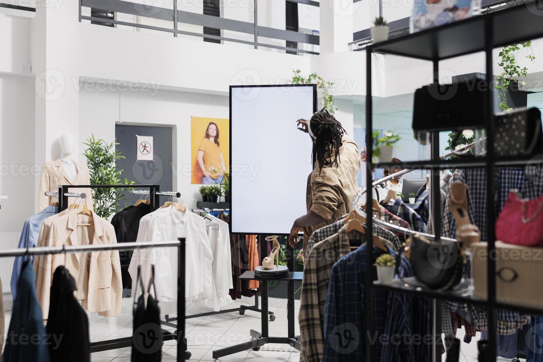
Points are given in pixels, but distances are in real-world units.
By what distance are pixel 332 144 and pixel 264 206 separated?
88cm

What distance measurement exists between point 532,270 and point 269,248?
152 inches

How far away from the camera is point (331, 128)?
2768mm

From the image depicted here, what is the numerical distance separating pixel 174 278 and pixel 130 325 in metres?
1.28

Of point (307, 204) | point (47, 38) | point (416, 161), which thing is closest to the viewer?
point (416, 161)

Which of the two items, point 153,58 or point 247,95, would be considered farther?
point 153,58

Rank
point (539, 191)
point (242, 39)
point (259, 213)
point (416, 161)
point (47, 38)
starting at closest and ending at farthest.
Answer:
point (416, 161) < point (539, 191) < point (259, 213) < point (47, 38) < point (242, 39)

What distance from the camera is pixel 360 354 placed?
6.04ft

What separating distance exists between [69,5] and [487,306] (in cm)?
604

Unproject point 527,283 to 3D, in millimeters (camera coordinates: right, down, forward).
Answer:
(721, 290, 1286)

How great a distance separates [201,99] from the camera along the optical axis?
24.1 feet

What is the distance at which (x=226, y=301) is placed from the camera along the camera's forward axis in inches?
163

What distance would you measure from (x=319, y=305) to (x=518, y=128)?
3.65ft

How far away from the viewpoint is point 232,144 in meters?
3.47

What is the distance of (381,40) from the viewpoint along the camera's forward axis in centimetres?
165

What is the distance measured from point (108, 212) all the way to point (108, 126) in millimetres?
1559

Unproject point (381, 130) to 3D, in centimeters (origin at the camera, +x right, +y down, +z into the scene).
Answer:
(39, -18, 164)

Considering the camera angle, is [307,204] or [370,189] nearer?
[370,189]

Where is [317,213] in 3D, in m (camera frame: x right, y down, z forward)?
(0.25, 0.18, 2.50)

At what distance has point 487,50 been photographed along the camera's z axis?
1374mm

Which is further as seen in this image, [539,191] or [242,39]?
[242,39]

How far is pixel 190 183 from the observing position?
285 inches

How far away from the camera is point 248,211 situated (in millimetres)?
3428
